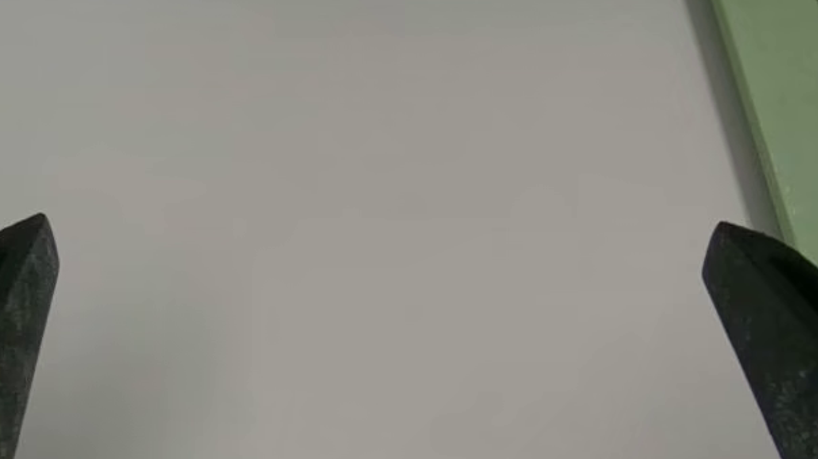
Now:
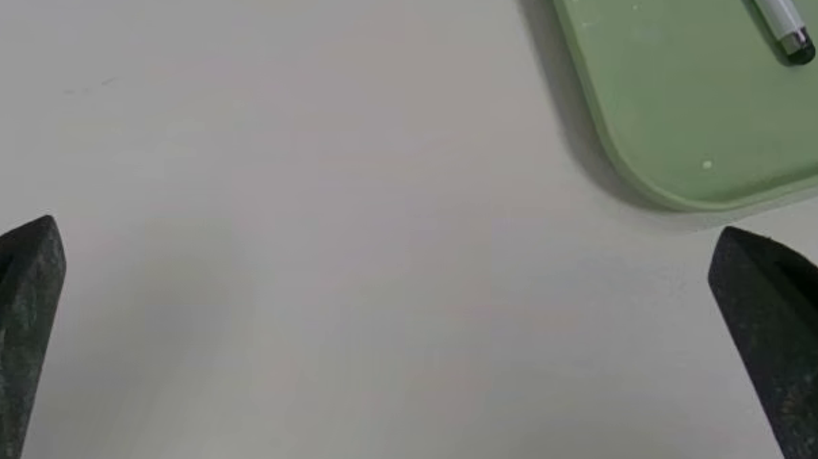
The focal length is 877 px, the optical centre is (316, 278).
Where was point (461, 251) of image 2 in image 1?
[677, 374]
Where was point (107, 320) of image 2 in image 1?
[390, 386]
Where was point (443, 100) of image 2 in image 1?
[671, 255]
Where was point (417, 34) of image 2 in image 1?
[654, 202]
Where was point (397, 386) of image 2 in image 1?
out of view
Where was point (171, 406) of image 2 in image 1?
out of view
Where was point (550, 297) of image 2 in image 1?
[751, 422]
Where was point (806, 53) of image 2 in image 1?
out of view
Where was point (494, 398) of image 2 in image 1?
out of view
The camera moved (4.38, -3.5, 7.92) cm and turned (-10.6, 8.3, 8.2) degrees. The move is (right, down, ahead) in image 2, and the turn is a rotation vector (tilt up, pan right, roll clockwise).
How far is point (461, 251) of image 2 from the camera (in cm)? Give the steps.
Match in image 1: (677, 374)
Lens distortion: small
Corrected for the turn = (677, 374) rotated by (10.6, -8.3, -8.2) degrees = (535, 170)
Disparity in y = 170 − 251 = -81 px
Pixels from centre = 170 − 278 = -108 px
Depth = (focal length × move down − pixels from centre × move ahead) / disparity = (877 × (-3.5) − (-108) × 7.92) / (-81) = (-3069.5 − (-855.36)) / (-81) = -2214.14 / (-81) = 27.3 cm
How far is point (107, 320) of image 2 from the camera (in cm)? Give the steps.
Match in image 1: (390, 386)
Lens distortion: small
Corrected for the turn = (390, 386) rotated by (10.6, -8.3, -8.2) degrees = (266, 221)
Disparity in x = 266 − 107 = 159 px
Pixels from centre = 266 − 316 = -50 px
Depth = (focal length × move right − pixels from centre × move ahead) / disparity = (877 × 4.38 − (-50) × 7.92) / 159 = (3841.26 − (-396)) / 159 = 4237.26 / 159 = 26.6 cm
